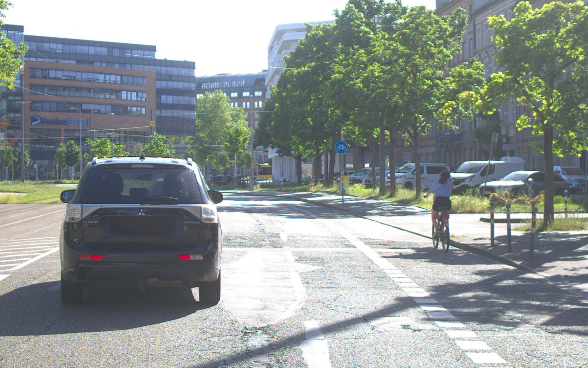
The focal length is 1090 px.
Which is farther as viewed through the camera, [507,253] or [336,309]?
[507,253]

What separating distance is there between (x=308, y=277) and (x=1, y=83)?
51.8 meters

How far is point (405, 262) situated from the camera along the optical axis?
19269mm

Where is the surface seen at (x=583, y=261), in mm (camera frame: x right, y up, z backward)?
(4954, -1316, -18656)

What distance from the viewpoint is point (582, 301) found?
1334 centimetres

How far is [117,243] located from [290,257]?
907 centimetres

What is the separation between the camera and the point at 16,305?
12316mm

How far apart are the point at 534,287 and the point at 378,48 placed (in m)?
39.9

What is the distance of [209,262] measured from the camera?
11207 mm

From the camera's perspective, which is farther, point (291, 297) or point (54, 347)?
point (291, 297)

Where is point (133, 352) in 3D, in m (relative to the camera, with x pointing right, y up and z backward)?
(-1.35, -1.41, -9.23)

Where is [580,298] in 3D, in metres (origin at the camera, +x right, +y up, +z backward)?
(3.64, -1.44, -13.85)

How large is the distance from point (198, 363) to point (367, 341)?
1.86m

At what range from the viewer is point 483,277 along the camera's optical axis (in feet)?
54.3

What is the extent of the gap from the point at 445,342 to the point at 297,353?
145 cm

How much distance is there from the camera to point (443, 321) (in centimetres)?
1130

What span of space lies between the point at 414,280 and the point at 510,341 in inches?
240

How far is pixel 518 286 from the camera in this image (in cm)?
1533

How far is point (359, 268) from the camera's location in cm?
1789

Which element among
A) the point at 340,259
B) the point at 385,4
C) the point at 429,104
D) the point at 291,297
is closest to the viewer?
the point at 291,297

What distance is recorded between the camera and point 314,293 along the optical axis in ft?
46.4

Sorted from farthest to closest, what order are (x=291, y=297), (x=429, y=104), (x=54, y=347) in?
(x=429, y=104), (x=291, y=297), (x=54, y=347)

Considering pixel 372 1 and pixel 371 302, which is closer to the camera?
pixel 371 302
